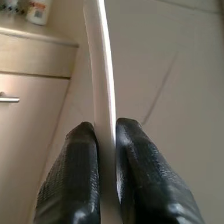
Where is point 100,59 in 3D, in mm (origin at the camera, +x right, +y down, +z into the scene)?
(-4, -18, 81)

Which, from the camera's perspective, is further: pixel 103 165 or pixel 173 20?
pixel 173 20

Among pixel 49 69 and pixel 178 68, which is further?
pixel 49 69

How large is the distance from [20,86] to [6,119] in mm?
79

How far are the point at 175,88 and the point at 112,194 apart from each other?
0.243m

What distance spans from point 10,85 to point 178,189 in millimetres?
413

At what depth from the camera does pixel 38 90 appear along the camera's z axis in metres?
0.462

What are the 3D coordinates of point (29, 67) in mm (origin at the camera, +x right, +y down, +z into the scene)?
(-151, -83, 419)

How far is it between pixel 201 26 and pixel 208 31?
0.011 metres

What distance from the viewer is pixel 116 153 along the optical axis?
0.258 ft

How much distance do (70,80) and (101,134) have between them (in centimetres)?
39.1

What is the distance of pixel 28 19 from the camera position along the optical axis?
491 millimetres

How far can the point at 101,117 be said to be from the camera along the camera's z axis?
79mm

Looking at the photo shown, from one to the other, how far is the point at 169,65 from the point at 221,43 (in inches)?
2.49

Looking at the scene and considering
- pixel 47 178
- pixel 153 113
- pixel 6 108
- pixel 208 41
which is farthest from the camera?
pixel 6 108

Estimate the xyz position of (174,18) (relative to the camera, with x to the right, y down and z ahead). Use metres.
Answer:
(0.074, -0.113, 0.296)

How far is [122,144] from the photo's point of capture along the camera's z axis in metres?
0.074

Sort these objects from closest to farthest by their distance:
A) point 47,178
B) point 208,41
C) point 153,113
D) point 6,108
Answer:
point 47,178 < point 208,41 < point 153,113 < point 6,108

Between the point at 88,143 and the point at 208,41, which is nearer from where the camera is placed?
the point at 88,143

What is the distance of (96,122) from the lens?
3.16 inches

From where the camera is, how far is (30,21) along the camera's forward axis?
48.1cm

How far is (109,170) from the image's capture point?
0.263 feet

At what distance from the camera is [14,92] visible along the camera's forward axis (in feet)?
1.407
